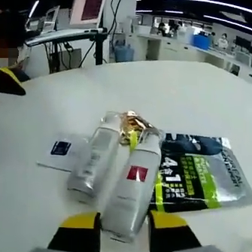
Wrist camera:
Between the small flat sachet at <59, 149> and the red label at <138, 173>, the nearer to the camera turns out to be the red label.
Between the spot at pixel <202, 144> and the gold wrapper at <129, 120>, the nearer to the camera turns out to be the spot at pixel <202, 144>.
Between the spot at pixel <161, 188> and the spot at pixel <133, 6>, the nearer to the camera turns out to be the spot at pixel <161, 188>.
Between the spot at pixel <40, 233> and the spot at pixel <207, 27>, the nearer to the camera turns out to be the spot at pixel <40, 233>.
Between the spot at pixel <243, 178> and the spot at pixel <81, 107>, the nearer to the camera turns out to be the spot at pixel <243, 178>.
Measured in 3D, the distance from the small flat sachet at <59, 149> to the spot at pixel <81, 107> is 4.3 in.
